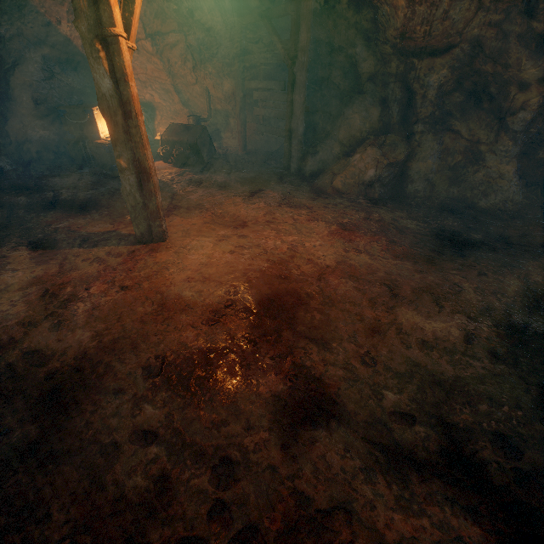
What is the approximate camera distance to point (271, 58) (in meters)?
8.55

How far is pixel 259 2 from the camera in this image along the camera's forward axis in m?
8.50

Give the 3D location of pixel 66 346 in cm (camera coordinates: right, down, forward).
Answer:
(-227, 82, 301)

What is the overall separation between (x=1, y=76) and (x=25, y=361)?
1162 centimetres

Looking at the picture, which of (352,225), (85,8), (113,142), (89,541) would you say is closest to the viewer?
(89,541)

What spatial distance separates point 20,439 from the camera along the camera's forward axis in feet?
7.19

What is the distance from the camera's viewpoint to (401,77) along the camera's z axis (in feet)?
24.0

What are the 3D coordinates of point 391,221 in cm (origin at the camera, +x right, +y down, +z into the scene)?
(263, -112, 600)

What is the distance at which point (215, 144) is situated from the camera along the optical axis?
482 inches

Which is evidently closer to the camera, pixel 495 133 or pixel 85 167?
pixel 495 133

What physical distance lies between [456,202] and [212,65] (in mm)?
10294

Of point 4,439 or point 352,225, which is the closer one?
point 4,439

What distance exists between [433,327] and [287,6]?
8829 mm

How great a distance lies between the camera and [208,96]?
37.3ft

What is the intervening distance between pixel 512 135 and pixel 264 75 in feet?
27.5

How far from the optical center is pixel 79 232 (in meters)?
5.29

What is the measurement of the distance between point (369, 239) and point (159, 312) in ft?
12.7

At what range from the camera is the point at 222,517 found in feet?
5.74

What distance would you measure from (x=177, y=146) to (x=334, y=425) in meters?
9.64

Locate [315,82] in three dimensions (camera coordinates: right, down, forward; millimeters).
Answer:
(1562, -6747, 9703)

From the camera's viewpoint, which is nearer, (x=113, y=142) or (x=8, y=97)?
(x=113, y=142)

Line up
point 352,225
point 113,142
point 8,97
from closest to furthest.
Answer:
1. point 113,142
2. point 352,225
3. point 8,97

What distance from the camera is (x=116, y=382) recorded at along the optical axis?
258 cm
